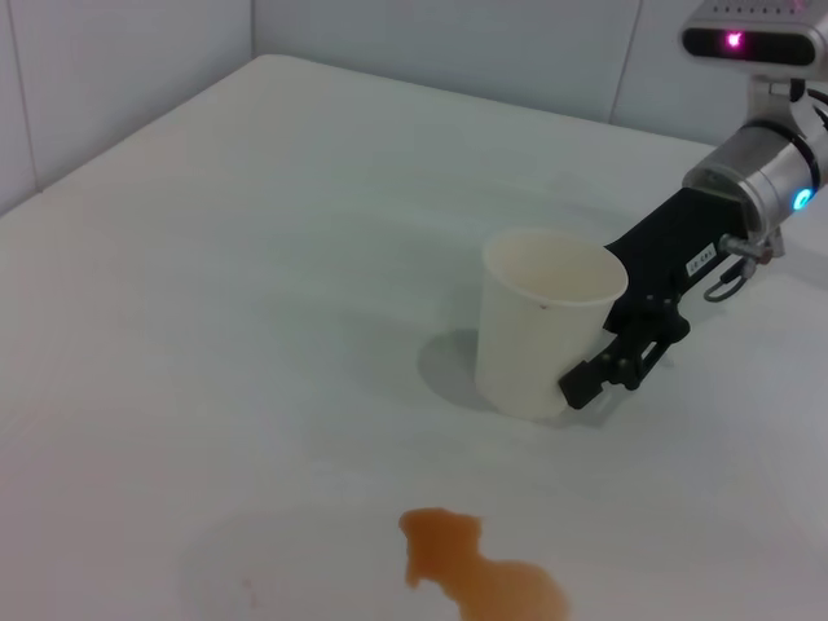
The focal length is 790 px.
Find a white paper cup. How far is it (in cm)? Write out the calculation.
Pixel: (553, 285)
Opposite edges: (509, 415), (565, 236)
Apparent span = √((565 - 509)² + (415 - 236)²) = 188 px
Real span ≈ 9.8 cm
Distance from the camera = focal length × real span / apparent span = 790 × 9.8 / 188 = 41.2 cm
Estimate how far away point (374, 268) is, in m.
0.52
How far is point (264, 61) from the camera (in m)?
0.83
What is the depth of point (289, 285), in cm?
49.0
